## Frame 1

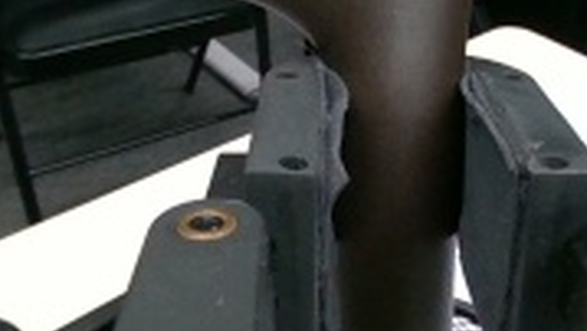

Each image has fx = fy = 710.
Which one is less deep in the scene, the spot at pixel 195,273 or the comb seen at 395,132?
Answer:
The spot at pixel 195,273
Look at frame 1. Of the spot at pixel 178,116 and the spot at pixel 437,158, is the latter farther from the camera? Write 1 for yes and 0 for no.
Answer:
0
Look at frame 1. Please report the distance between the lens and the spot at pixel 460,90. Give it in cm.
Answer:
10.0 centimetres
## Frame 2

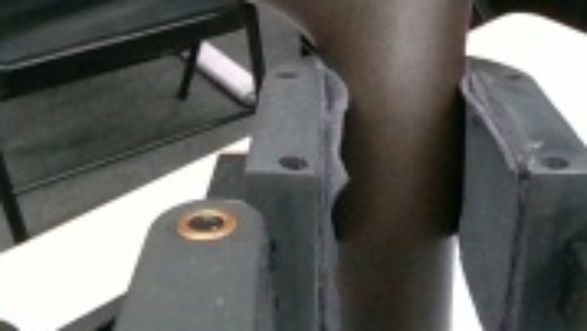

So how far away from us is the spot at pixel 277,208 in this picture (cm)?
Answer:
7.8 centimetres
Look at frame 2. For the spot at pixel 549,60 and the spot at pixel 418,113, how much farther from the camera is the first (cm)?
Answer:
39.4 centimetres
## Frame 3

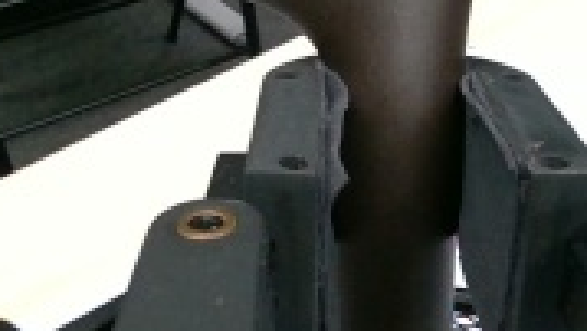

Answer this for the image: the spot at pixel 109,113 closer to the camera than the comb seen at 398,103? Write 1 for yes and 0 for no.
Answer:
0
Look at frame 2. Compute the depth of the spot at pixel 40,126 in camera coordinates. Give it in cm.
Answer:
149.2 centimetres
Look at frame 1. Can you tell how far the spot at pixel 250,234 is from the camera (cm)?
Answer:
7.1 centimetres
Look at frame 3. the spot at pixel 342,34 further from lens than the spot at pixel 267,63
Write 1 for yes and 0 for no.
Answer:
0
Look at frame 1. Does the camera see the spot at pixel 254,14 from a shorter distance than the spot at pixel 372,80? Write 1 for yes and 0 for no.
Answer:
0
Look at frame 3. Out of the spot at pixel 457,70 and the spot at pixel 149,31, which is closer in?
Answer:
The spot at pixel 457,70
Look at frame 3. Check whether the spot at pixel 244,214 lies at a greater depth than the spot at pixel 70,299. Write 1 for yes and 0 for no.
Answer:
0
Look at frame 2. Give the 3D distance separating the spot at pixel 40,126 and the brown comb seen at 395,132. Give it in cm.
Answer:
149.1 centimetres
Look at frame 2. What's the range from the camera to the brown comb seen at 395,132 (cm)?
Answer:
9.9 centimetres
